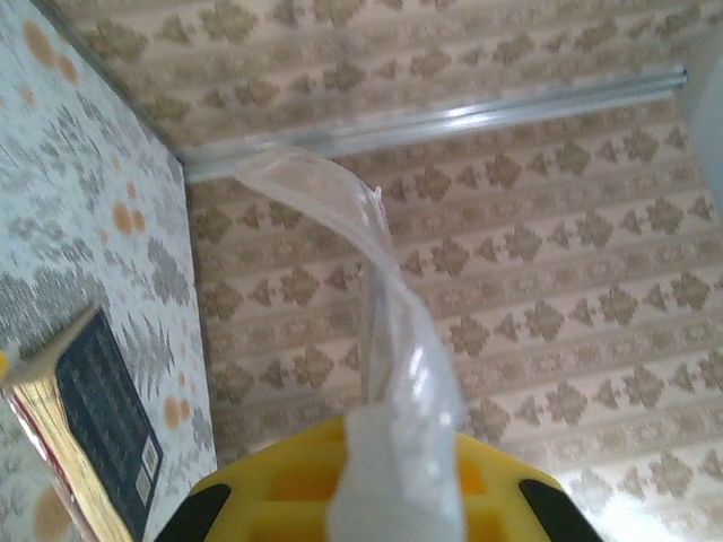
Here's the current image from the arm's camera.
Looking at this photo, is the surface at (x=590, y=299) or the surface at (x=220, y=82) farther from where the picture was taken? Reply in plain English.

The surface at (x=590, y=299) is deeper.

So how far away from us is the surface at (x=399, y=223) in this picture in millimeters? Reply in plain English.

I'd estimate 790 millimetres.

depth from camera for the surface at (x=173, y=158)
I need it in millimeters. Reply in plain English.

The surface at (x=173, y=158) sits about 712 millimetres away.

